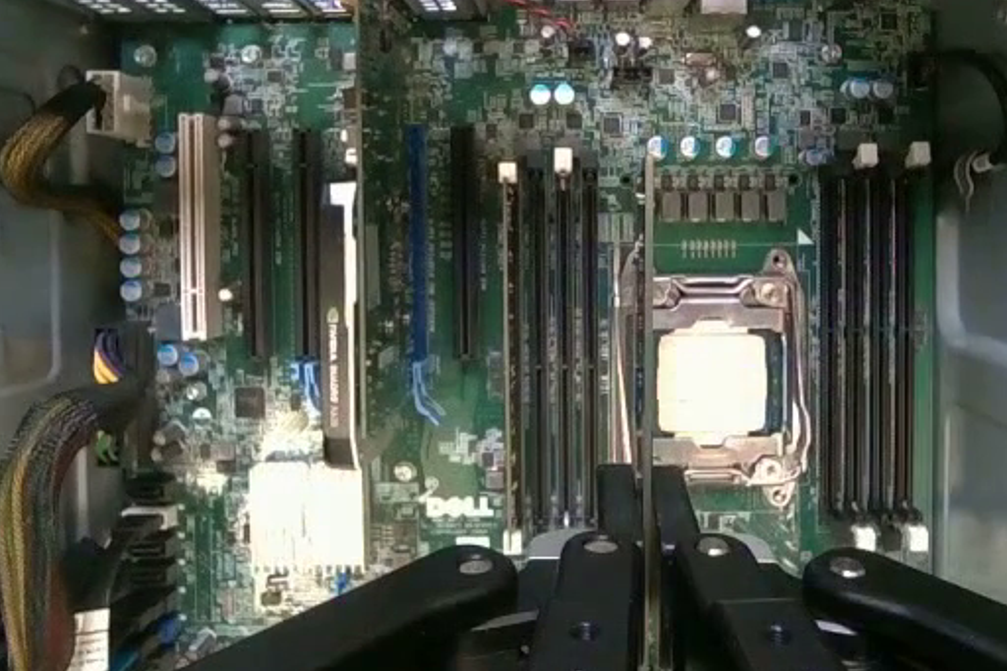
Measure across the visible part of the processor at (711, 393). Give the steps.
Real size ≈ 4.6 cm
Edges: (711, 327), (711, 443)
Size in the image = 443 - 327 = 116 px
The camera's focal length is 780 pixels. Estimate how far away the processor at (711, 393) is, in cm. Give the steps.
Depth = focal length * real size / size in the image = 780 * 4.6 / 116 = 30.9 cm
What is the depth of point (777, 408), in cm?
30.5
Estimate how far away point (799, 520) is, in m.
0.308
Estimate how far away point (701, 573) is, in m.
0.101
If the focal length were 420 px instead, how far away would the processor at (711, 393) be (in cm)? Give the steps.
Depth = focal length * real size / size in the image = 420 * 4.6 / 116 = 16.7 cm
